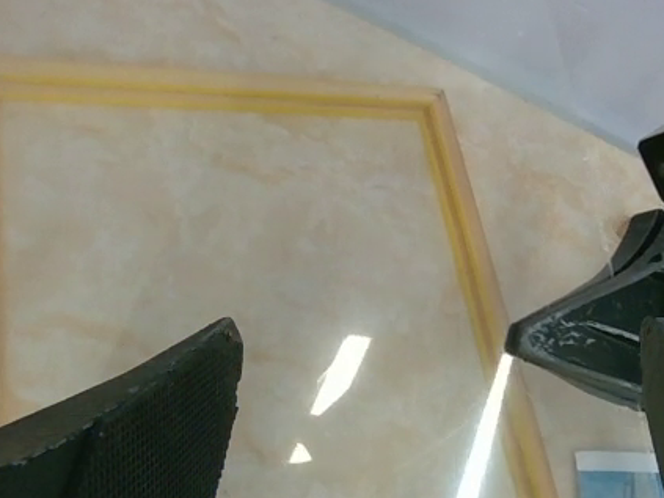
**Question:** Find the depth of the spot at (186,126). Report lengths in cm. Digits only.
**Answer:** 48.9

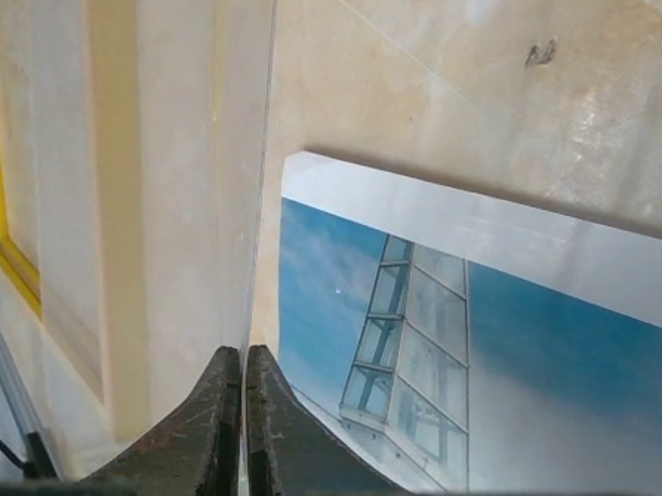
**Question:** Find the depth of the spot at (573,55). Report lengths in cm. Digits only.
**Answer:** 12.2

